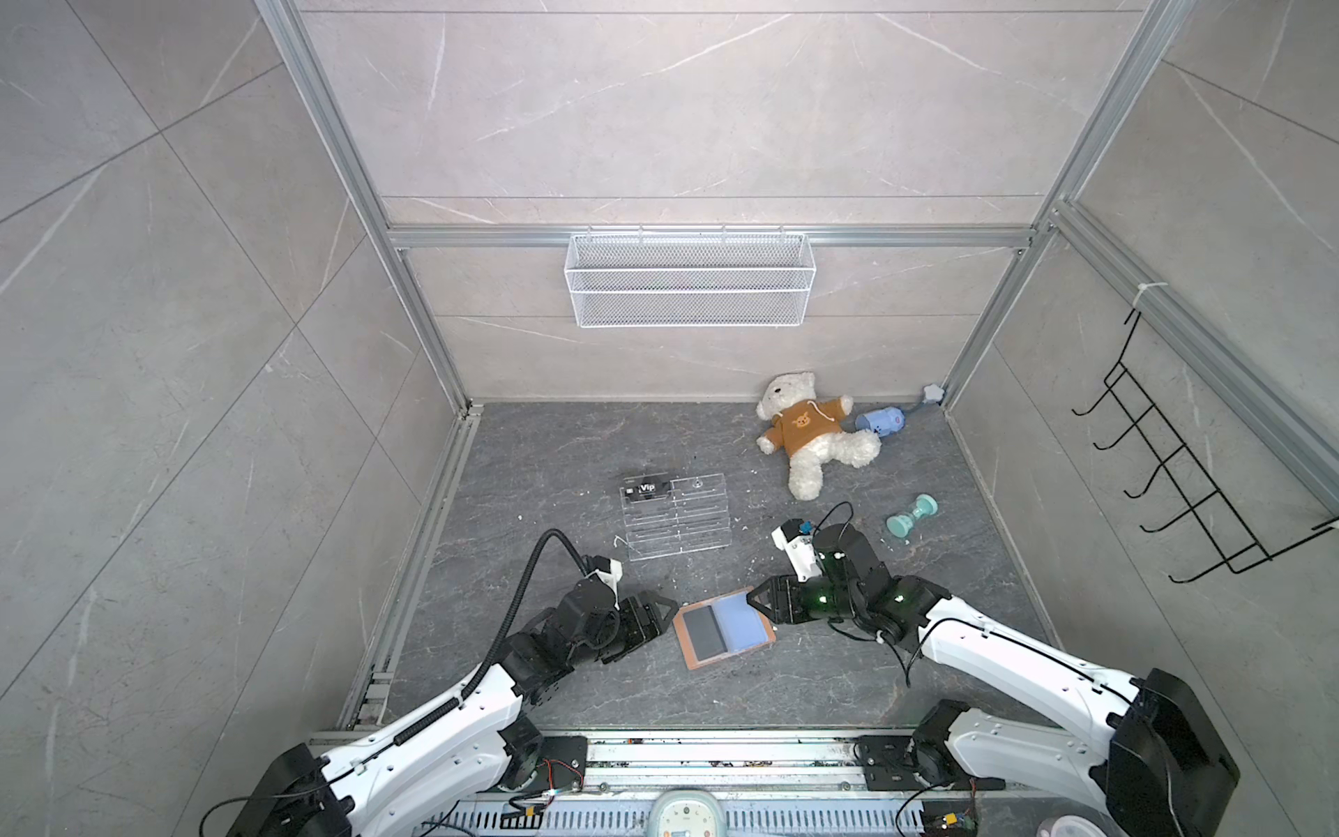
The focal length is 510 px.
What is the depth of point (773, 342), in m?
1.143
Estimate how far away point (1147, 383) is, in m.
0.750
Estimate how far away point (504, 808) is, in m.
0.723
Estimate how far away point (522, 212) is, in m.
0.910
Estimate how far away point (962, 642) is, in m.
0.531
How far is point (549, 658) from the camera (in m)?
0.609
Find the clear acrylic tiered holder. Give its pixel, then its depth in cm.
(676, 514), 96.9 cm
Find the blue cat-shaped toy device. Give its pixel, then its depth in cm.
(886, 423), 113.3 cm
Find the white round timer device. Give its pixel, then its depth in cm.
(679, 812), 69.3 cm
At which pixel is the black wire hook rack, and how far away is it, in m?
(1240, 552), 0.589 m
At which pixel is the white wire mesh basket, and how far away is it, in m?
(640, 273), 0.923 m
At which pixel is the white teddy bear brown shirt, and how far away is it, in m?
(809, 430), 1.053 m
